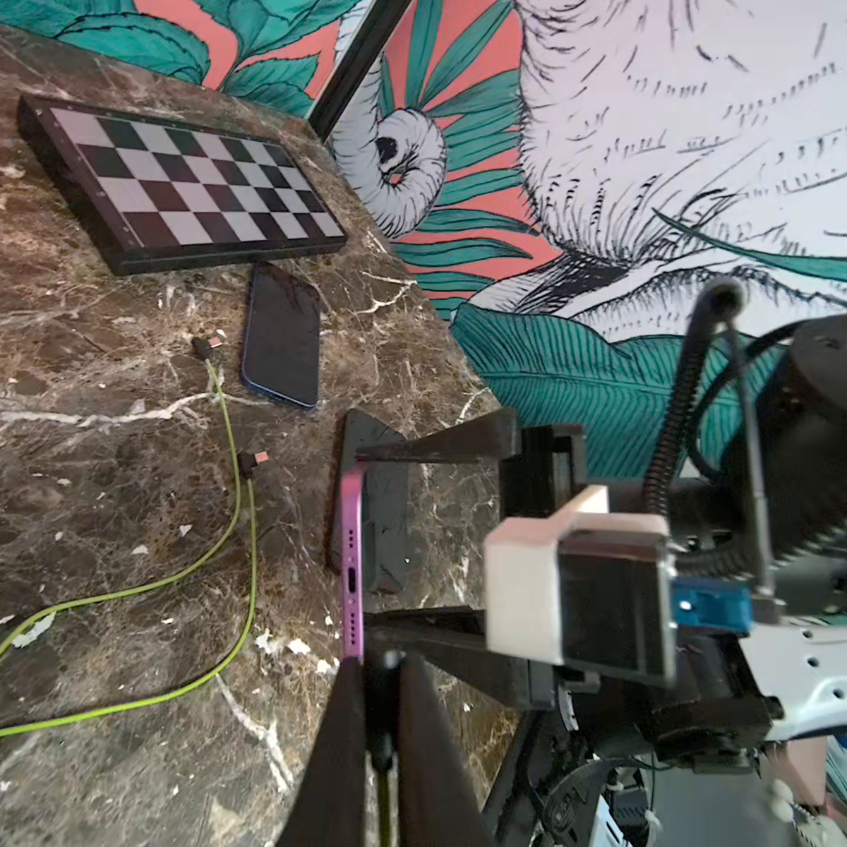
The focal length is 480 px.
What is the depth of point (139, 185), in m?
0.381
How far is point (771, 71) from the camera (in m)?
0.482
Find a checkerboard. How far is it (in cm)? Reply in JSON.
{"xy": [183, 195], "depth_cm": 40.9}
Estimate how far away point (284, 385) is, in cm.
40.3
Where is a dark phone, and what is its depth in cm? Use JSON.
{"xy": [282, 301], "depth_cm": 45.8}
